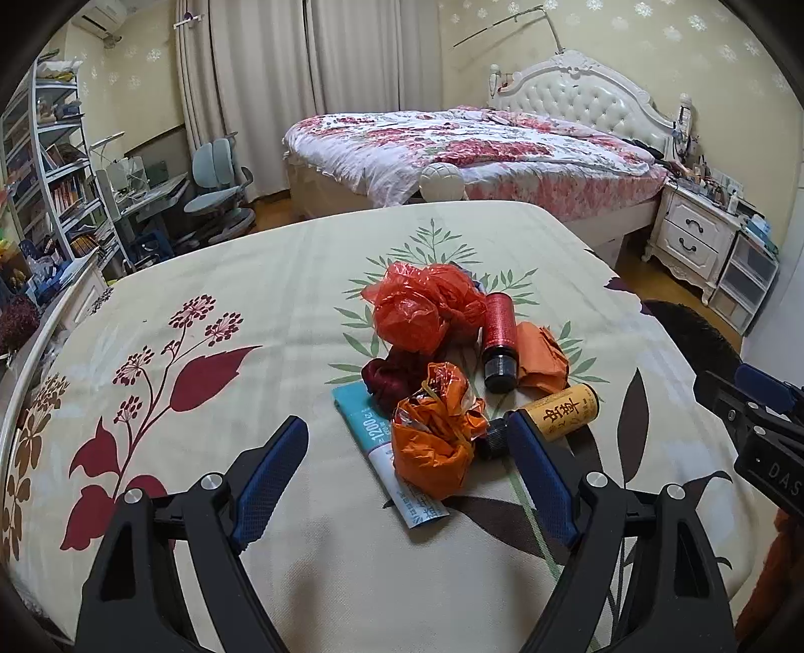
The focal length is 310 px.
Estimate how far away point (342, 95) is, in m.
2.14
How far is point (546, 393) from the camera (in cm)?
17.5
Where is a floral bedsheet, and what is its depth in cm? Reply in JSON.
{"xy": [576, 171], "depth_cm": 78.4}
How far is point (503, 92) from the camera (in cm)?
210.4
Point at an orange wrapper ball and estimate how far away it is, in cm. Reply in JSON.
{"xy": [436, 425], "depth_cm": 12.5}
